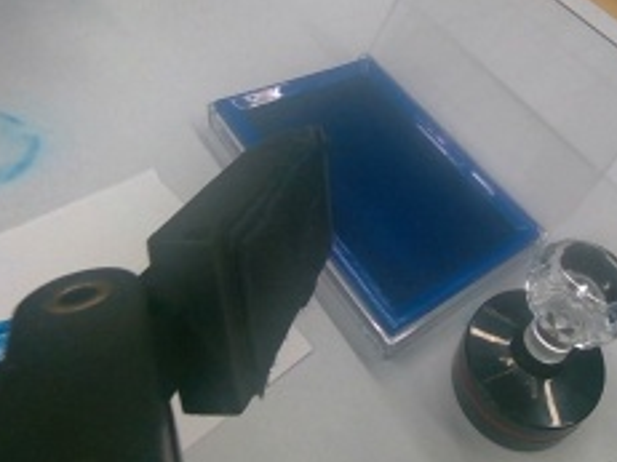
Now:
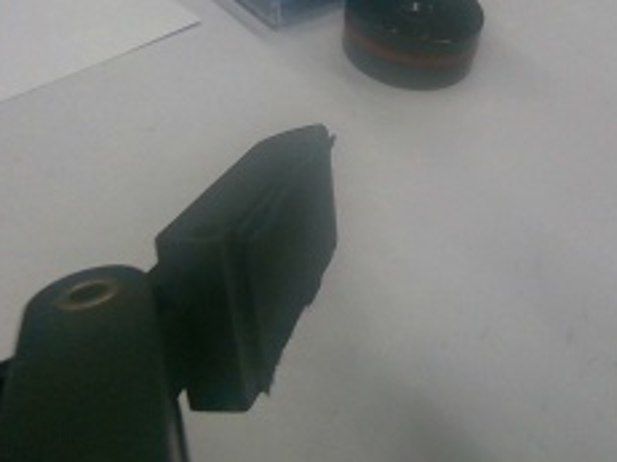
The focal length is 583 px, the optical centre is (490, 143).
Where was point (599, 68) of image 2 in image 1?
out of view
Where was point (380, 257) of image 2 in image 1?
out of view
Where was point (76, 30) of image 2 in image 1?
hidden
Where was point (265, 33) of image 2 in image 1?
[376, 363]
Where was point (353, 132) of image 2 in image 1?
out of view
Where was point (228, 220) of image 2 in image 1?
on the gripper
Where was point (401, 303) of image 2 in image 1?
out of view
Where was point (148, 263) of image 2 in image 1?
out of view
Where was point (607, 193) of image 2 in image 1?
out of view
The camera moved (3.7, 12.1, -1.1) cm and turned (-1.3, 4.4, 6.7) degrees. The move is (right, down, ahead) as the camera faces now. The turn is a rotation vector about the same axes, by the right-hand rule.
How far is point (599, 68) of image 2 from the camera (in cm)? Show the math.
In image 1: out of view, so can't triangulate
Estimated depth ≈ 26.1 cm
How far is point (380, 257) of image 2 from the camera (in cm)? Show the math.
In image 1: out of view, so can't triangulate
Estimated depth ≈ 15.9 cm
